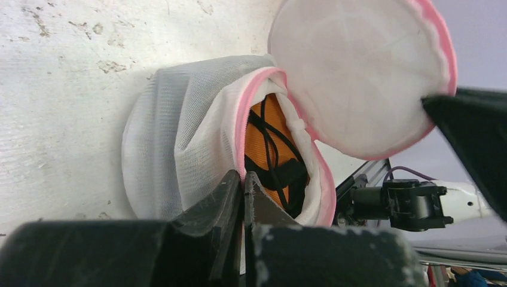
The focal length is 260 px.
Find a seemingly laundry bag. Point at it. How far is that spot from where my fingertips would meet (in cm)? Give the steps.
Where the fingertips would meet: at (243, 176), depth: about 14.9 cm
Seemingly laundry bag: at (237, 113), depth: about 14.5 cm
Forward = object depth - fingertip depth = 14.5 - 14.9 = -0.4 cm
Right of the fingertips: about -0.3 cm
Down from the fingertips: about -3.5 cm
Total distance = sqrt(forward^2 + right^2 + down^2) = sqrt((-0.4)^2 + (-0.3)^2 + (-3.5)^2) = 3.5 cm
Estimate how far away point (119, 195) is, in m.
0.203
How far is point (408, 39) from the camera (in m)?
0.152
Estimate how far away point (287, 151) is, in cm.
21.0
